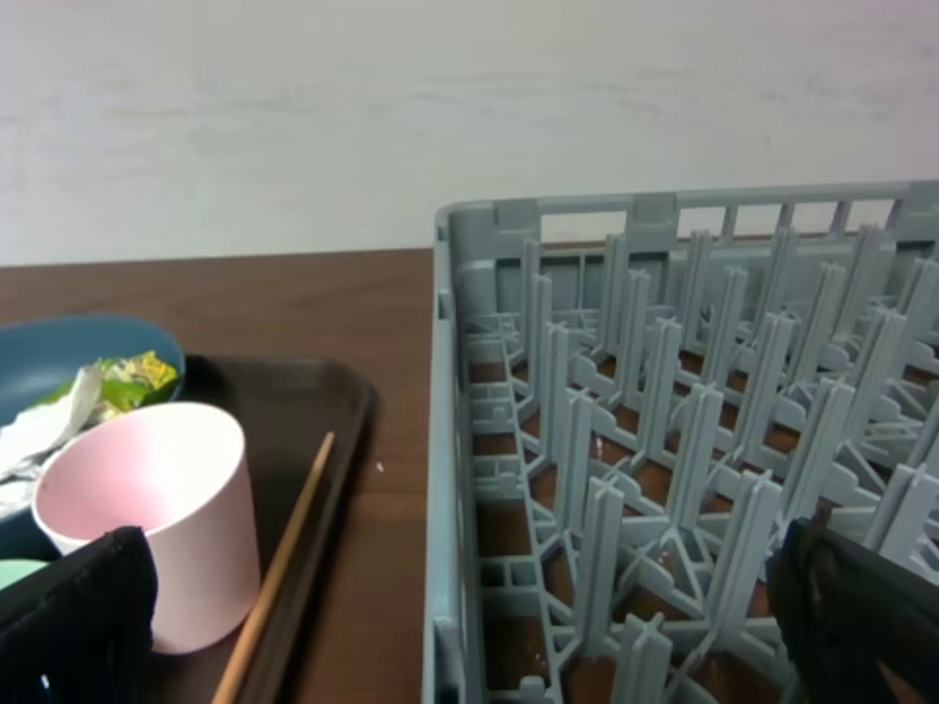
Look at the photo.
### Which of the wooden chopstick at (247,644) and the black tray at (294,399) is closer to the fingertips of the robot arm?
the wooden chopstick

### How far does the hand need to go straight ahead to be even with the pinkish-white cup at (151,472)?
roughly 15.5 cm

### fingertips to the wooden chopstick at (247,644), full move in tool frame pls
left by 8.5 cm, down by 14.9 cm, forward by 11.5 cm

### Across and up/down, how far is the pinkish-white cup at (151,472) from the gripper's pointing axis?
left by 13.1 cm, down by 9.1 cm

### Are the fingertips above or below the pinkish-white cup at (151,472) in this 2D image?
below

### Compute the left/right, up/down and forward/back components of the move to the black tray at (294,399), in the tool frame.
left by 10.5 cm, down by 13.1 cm, forward by 29.0 cm

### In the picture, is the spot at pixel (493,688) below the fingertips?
yes

